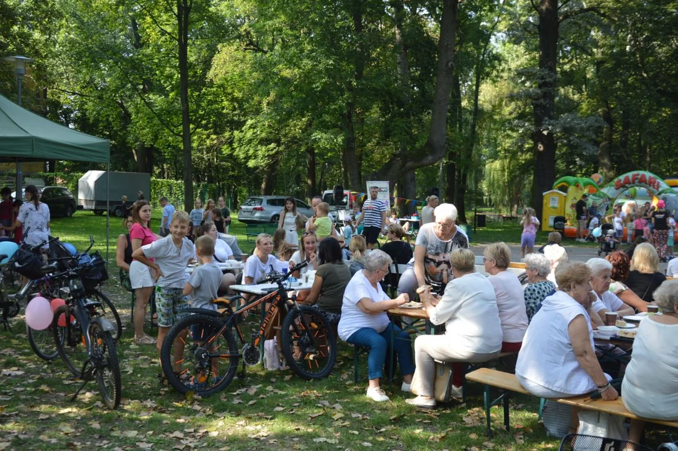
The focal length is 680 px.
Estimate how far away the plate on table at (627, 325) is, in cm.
563.3
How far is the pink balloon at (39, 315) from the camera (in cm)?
619.5
